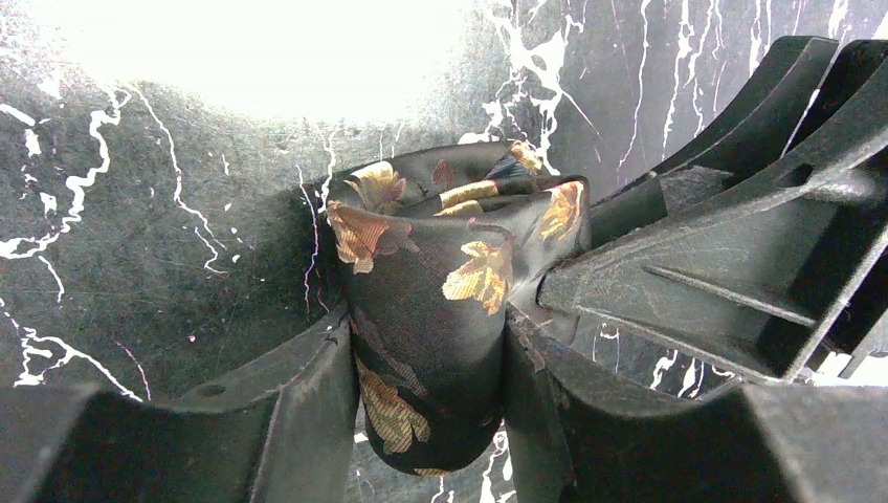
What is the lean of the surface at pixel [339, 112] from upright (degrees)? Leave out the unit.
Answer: 90
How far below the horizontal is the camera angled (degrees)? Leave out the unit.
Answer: 55
